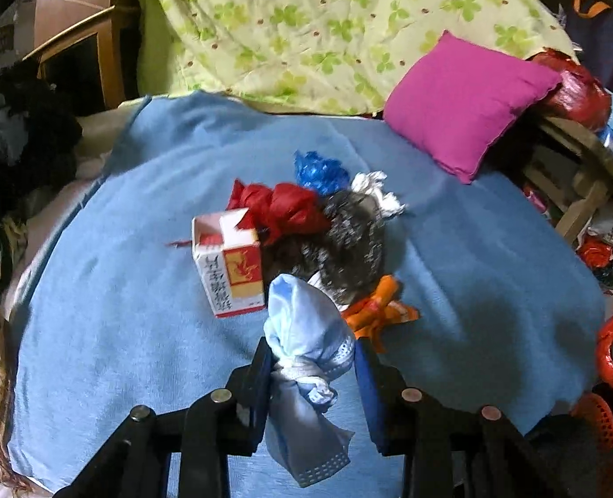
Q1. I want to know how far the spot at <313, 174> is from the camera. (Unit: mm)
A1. Maybe 290 mm.

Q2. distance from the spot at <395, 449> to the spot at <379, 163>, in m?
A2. Around 0.454 m, point to point.

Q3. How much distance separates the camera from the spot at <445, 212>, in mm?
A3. I'd say 350 mm.

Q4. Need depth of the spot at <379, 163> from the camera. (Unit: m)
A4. The spot at <379, 163> sits about 0.449 m away.

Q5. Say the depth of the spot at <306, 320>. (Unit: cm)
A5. 10.2 cm or so.

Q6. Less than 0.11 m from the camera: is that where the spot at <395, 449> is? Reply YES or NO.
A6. YES

